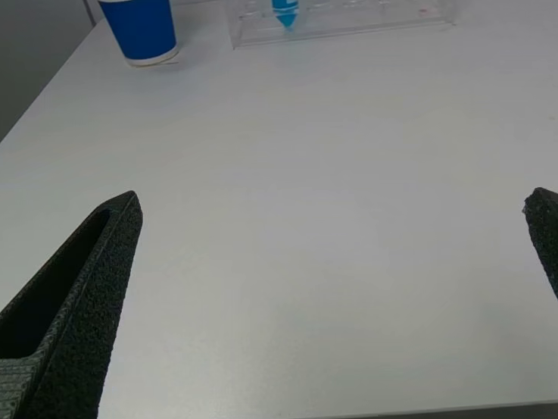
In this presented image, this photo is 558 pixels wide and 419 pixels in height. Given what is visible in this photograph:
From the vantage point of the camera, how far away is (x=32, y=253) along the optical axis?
1.070 ft

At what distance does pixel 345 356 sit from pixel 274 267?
2.81 inches

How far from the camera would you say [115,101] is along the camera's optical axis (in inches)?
18.78

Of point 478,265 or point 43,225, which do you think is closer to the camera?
point 478,265

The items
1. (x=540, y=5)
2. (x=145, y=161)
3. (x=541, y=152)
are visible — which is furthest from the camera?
(x=540, y=5)

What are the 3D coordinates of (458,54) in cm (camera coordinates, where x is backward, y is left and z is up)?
(-44.7, -16.7, 14.3)

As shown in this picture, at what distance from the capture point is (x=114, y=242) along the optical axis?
104mm

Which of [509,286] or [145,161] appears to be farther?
[145,161]

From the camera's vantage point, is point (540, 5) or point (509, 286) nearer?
point (509, 286)

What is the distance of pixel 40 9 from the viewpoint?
77.1 cm

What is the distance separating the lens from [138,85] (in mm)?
497

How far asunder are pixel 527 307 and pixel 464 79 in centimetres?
24.0

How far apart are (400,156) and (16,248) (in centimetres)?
26.9

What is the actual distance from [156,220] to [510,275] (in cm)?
22.2

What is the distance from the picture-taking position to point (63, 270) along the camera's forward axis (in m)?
0.09

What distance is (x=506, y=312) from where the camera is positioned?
0.774 ft

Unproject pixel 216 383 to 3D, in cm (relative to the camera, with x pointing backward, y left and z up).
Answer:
(-23.3, 3.0, -8.3)

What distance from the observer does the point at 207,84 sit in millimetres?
475

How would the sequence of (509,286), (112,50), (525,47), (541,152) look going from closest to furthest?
(509,286) → (541,152) → (525,47) → (112,50)

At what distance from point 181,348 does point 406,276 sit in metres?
0.12

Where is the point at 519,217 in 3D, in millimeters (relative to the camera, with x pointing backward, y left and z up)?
(-283, -143, -5)

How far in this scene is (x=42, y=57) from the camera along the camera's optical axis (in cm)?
82.6

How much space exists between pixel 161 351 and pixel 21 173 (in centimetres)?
23.1
